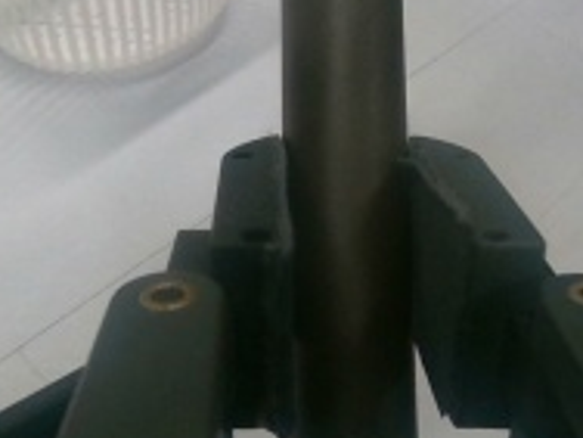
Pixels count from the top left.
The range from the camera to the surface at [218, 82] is 31.2 cm.
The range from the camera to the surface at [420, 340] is 9.6 cm.
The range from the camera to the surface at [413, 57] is 33.8 cm.
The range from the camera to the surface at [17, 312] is 23.2 cm.
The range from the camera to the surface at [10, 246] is 24.8 cm.
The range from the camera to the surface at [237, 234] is 8.4 cm.
